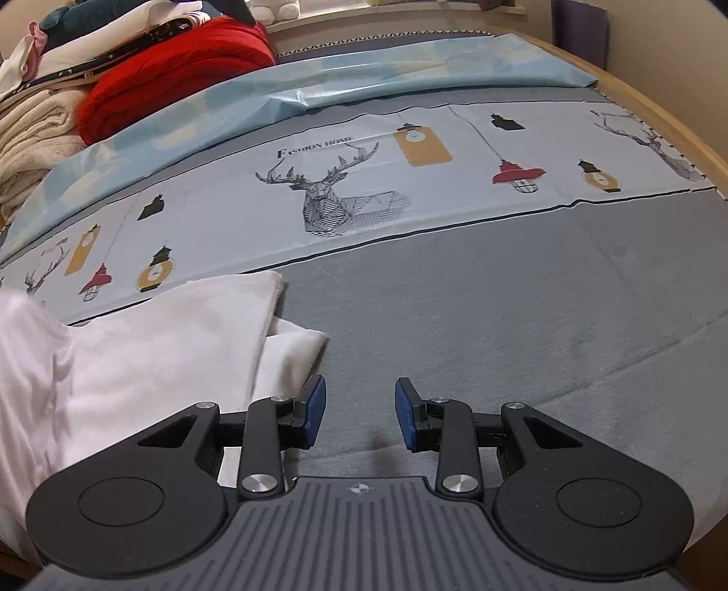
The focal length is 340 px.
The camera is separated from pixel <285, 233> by 37.9 centimetres.
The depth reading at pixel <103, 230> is 49.7 centimetres.
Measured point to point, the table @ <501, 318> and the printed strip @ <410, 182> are 21.8 centimetres apart.
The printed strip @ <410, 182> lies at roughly 40.2 centimetres from the camera.
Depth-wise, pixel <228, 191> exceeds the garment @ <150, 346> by 24.7 centimetres.
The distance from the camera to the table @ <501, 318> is 26.9 centimetres.
